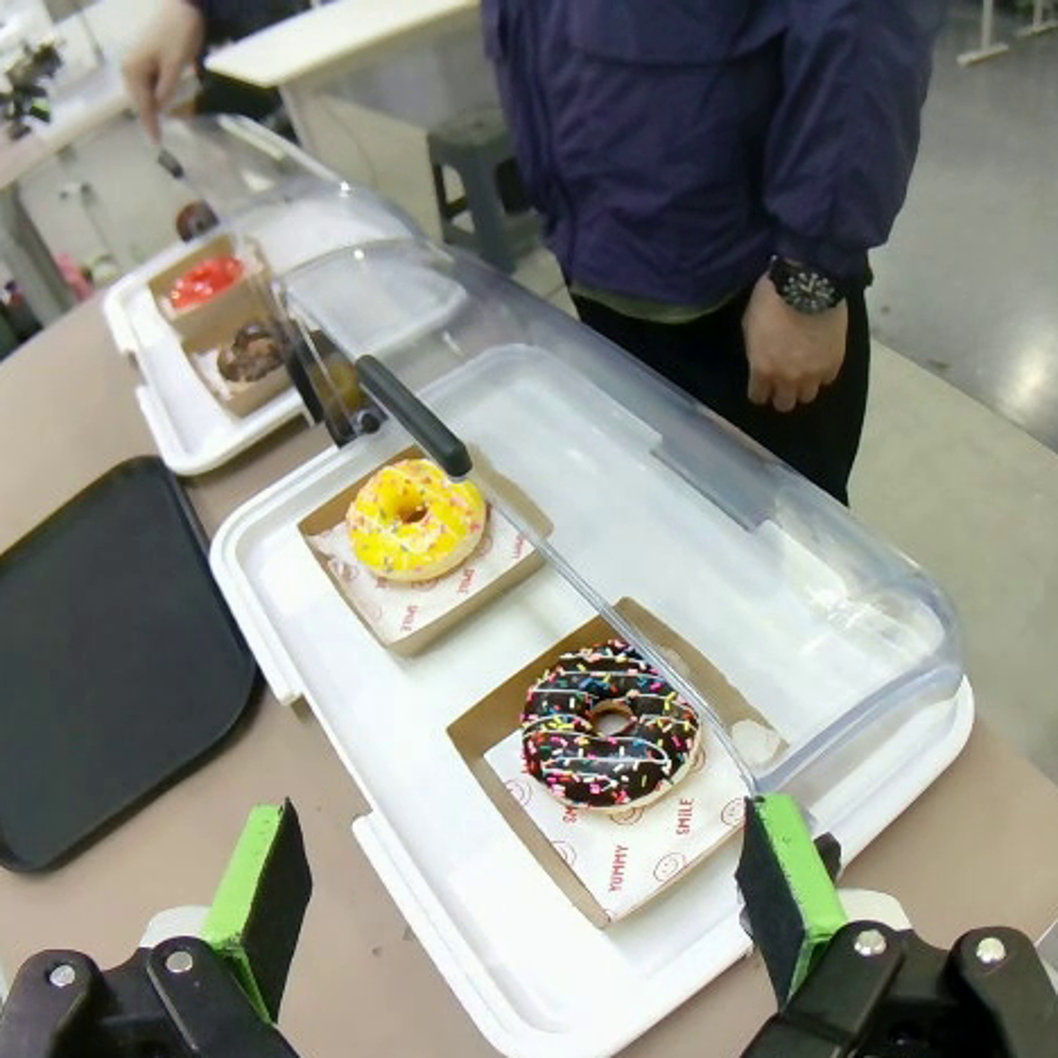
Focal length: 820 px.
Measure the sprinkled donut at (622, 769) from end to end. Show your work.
True size ≈ 8.8 cm
Edges: (545, 675), (662, 792)
Apparent size = √((662 − 545)² + (792 − 675)²) = 165 px
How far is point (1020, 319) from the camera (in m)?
1.644
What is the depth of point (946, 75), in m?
2.481
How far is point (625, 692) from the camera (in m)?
0.423
